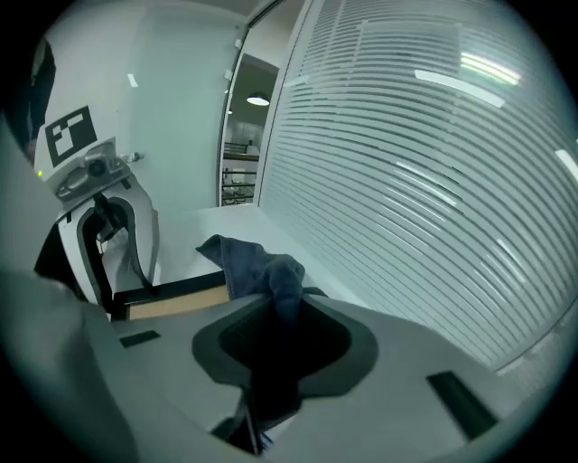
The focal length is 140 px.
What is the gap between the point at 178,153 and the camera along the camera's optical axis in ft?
2.843

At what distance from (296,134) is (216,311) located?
1.684ft

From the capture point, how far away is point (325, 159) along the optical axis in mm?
355

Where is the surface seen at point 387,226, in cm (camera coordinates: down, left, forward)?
(-0.9, -22.2, 27.1)

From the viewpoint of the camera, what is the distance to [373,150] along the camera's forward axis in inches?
10.21

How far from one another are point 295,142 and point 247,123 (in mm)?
2765

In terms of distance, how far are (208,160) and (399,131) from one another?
1.388m

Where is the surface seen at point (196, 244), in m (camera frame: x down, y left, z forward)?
(0.020, 0.133, 0.171)

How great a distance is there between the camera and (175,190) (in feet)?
3.256

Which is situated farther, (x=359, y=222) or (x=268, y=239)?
(x=359, y=222)

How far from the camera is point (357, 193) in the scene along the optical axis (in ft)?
1.023

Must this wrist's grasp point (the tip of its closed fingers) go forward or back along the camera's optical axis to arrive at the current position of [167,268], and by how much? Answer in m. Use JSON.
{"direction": "forward", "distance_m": 0.024}

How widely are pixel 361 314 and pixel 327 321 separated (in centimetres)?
2.0

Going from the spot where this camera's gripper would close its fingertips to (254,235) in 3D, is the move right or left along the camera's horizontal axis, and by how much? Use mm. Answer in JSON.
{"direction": "left", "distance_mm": 52}

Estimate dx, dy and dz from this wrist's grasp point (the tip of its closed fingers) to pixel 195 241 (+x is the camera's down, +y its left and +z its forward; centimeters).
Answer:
(-3.7, 13.0, 6.8)

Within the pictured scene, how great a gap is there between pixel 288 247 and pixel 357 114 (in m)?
0.362

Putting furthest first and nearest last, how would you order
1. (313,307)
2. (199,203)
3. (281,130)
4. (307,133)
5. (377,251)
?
(199,203)
(281,130)
(307,133)
(377,251)
(313,307)

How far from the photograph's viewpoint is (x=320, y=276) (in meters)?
0.184

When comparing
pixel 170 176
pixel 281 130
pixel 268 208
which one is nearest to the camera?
pixel 281 130

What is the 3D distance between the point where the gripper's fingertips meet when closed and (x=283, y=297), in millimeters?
10

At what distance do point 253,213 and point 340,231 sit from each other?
0.236m

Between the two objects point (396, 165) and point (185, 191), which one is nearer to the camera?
point (396, 165)

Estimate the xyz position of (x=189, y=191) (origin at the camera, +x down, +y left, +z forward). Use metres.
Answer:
(-0.368, 0.948, 1.082)

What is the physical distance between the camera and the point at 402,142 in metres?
0.208

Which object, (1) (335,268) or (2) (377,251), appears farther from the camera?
(1) (335,268)

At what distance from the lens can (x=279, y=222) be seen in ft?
1.814

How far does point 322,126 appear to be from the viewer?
33.5 cm
